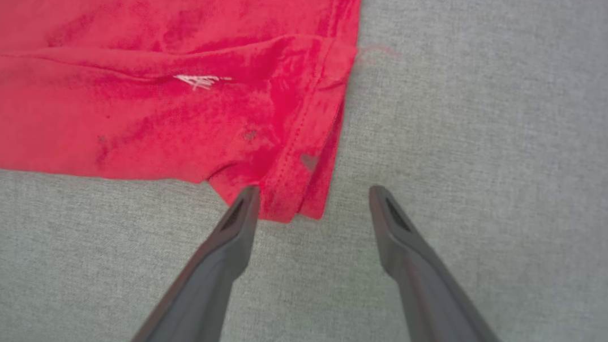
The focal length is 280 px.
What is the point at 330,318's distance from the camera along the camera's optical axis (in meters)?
0.14

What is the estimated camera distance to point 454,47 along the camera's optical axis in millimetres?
151

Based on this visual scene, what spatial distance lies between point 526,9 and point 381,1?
0.285 feet

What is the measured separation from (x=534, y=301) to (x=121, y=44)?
0.27 meters

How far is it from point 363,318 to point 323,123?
4.12 inches

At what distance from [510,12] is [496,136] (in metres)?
0.07

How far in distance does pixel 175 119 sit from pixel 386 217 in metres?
0.12

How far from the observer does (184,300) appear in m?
0.06

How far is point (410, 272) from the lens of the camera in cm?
7.4

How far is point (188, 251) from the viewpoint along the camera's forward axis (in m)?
0.15

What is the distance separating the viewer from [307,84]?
0.14 meters

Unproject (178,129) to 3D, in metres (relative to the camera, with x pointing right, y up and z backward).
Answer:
(-0.066, 0.021, -0.147)

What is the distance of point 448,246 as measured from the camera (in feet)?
0.47

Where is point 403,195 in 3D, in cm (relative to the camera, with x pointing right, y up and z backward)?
(5.3, -1.3, -14.5)

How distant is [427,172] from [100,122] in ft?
0.58

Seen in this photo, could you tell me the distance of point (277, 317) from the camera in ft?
0.48

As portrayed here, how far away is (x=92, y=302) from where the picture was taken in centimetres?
15.1

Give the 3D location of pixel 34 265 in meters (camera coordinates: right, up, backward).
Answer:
(-0.153, -0.054, -0.152)
